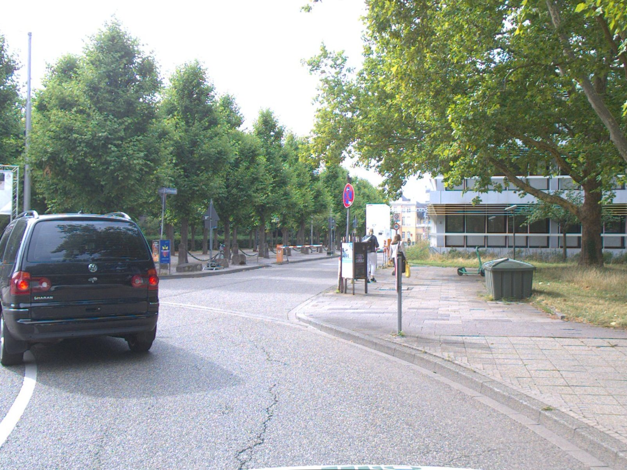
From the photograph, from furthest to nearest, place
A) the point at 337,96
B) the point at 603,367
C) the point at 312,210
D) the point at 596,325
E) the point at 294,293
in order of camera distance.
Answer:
the point at 312,210 → the point at 337,96 → the point at 294,293 → the point at 596,325 → the point at 603,367

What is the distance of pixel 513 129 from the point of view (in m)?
27.6

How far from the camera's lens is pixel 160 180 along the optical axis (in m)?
28.3

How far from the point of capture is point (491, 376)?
629 centimetres

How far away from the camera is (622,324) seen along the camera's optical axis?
30.6ft

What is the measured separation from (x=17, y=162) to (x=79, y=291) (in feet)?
78.5

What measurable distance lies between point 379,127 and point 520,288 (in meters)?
11.5

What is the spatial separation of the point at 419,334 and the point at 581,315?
10.8 feet

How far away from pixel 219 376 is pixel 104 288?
161cm

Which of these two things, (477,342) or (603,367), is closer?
(603,367)

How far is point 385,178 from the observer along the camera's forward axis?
3404 cm

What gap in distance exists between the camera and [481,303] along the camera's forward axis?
521 inches

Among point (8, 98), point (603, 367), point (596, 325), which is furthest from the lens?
point (8, 98)

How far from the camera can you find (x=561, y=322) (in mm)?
9828

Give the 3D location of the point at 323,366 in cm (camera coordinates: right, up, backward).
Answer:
(11, -144, -731)

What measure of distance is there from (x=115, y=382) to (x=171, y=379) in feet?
1.84

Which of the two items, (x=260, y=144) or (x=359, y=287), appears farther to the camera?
(x=260, y=144)

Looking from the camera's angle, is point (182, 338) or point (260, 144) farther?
point (260, 144)

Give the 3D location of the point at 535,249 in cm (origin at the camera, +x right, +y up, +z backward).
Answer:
(1477, -90, -4160)

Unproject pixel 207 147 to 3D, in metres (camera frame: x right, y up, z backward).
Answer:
(-5.27, 4.14, -31.63)

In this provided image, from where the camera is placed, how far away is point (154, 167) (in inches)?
1004

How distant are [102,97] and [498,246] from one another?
27995mm

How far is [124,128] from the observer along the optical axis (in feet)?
79.2
